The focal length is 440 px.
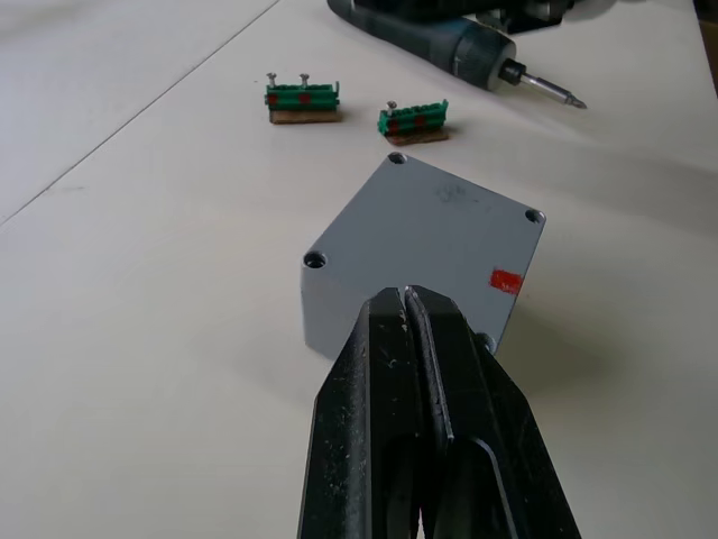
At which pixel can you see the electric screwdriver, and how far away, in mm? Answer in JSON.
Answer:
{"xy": [449, 39], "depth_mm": 312}

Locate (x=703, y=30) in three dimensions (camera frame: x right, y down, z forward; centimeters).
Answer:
(33.9, -23.1, 42.7)

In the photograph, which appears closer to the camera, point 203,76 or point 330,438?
point 330,438

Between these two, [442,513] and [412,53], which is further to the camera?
[412,53]

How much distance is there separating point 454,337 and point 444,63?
307 mm

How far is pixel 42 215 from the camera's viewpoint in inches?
8.87

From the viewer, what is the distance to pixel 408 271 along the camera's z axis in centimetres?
15.2

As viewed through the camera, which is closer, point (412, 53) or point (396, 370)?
point (396, 370)

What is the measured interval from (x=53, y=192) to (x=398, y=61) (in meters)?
0.255

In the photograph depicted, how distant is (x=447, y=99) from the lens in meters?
0.319

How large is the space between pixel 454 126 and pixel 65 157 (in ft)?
0.791

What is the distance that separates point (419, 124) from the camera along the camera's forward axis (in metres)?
0.283

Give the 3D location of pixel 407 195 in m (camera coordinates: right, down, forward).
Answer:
(0.019, -0.028, 0.176)

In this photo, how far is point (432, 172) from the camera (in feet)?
0.610

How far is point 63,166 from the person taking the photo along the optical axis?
0.247 meters

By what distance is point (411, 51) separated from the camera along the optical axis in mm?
344

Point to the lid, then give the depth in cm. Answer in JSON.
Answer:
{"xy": [443, 235], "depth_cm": 16.4}

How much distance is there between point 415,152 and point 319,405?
0.235 m

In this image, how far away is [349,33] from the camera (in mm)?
363
